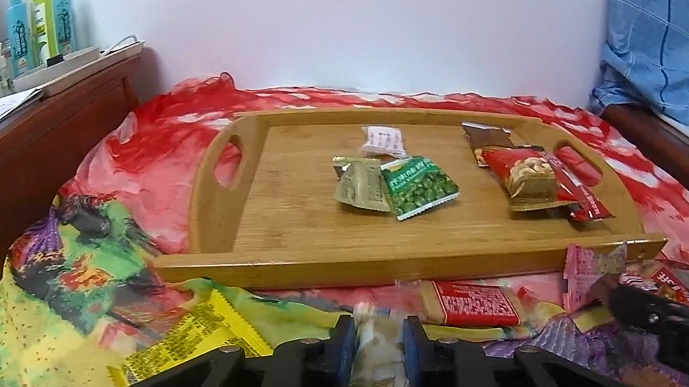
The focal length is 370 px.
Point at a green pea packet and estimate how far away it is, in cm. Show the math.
Position in the image: (418, 185)
Edge pixels: (388, 194), (445, 174)
Apparent size = √((445 - 388)² + (194 - 174)²) = 60 px
Real size ≈ 4.5 cm
Depth = focal length · real size / apparent size = 370 · 4.5 / 60 = 27.8 cm
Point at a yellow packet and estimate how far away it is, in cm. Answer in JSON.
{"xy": [211, 325], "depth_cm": 17.8}
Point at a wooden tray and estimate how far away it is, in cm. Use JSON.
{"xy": [274, 229], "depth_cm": 24.8}
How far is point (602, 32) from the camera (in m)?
0.605
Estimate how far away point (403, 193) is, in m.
0.268
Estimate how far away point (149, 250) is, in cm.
21.3
